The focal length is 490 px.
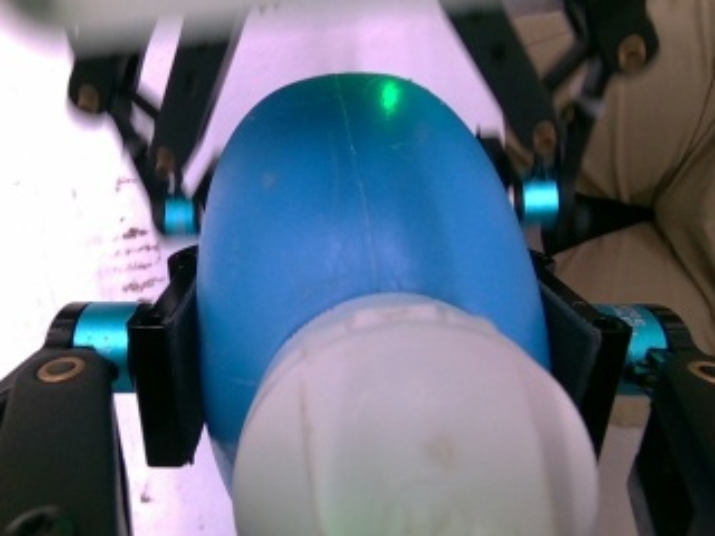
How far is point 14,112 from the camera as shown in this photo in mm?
290

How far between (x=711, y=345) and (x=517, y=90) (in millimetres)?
418

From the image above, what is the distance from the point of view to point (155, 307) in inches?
3.24

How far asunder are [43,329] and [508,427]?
1.094 ft

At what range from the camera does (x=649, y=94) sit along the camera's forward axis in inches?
16.02

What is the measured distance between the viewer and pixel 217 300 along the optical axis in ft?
0.270

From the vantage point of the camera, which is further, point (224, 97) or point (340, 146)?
point (224, 97)

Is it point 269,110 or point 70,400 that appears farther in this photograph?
point 269,110

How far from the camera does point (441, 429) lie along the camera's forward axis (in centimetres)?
5.5

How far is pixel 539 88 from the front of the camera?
92mm

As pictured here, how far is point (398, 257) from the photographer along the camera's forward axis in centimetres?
7.8

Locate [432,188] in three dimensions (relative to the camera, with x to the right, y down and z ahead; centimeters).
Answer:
(1.3, -1.4, 8.5)

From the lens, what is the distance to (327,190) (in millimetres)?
82

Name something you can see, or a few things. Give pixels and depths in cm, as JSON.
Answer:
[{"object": "white cap", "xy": [414, 429], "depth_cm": 5.5}]

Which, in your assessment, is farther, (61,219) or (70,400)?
(61,219)

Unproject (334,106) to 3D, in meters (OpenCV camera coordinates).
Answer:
(-0.005, -0.031, 0.091)

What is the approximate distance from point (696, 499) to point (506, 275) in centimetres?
3.8

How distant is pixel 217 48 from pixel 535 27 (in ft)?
1.334
